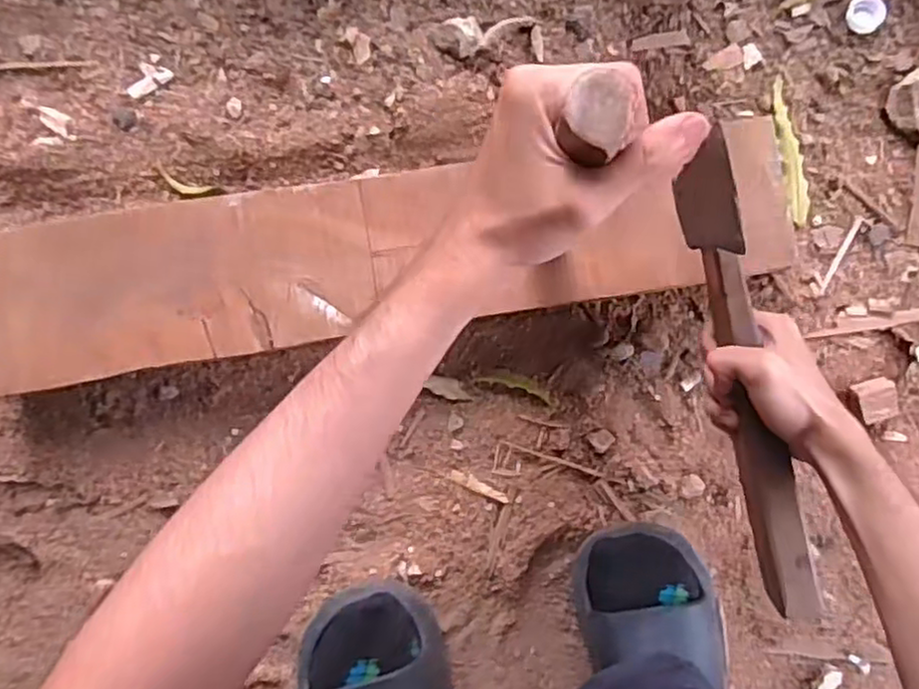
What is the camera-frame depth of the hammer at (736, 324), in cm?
48.0
